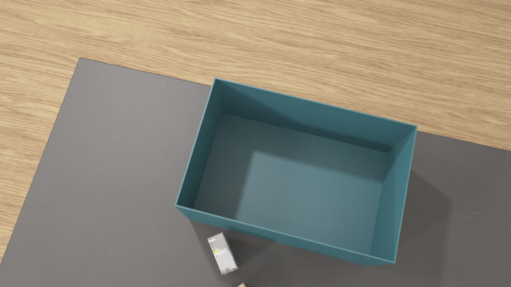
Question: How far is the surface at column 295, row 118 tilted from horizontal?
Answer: 90 degrees

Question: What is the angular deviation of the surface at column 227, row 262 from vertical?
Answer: 90 degrees

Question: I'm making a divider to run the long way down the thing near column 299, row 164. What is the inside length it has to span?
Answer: 23 cm

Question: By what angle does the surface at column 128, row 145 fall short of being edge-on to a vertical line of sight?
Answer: 90 degrees

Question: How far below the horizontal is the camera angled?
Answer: 73 degrees

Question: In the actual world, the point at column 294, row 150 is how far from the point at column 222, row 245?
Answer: 17 cm

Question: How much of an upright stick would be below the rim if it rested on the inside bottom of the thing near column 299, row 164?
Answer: 11 cm

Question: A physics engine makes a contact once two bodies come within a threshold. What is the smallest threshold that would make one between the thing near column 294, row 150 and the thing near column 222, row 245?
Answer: 1 cm

